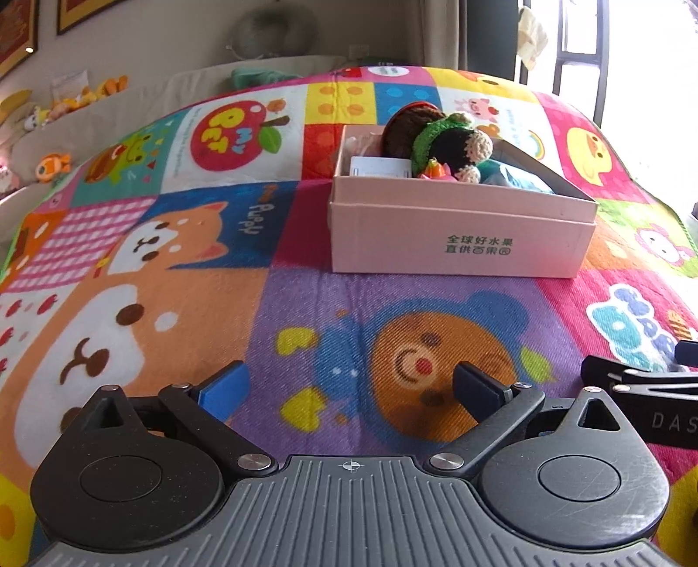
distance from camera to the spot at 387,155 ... 28 centimetres.
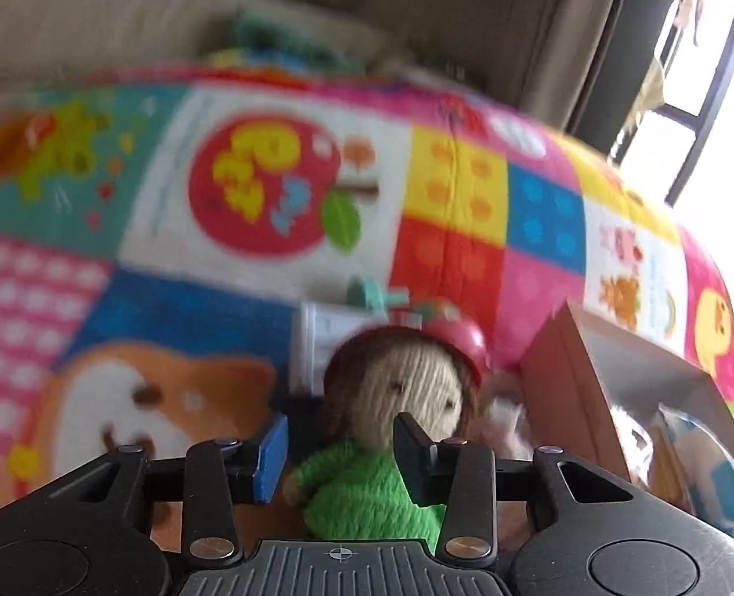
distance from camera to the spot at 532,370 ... 31 centimetres.
